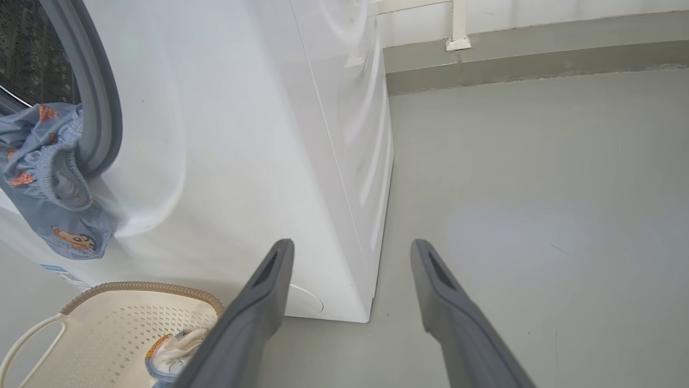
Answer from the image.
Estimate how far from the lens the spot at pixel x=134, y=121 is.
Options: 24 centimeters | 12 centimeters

24 centimeters

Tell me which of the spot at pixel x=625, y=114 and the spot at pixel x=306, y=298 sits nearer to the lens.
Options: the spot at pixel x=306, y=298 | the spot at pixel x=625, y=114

the spot at pixel x=306, y=298

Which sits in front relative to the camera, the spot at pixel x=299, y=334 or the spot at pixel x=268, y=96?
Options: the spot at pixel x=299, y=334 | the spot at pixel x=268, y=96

the spot at pixel x=268, y=96

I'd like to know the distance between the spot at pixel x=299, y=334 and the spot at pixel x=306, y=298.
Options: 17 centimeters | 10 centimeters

10 centimeters

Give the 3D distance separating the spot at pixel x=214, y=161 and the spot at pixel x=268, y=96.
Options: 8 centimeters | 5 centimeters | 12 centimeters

8 centimeters

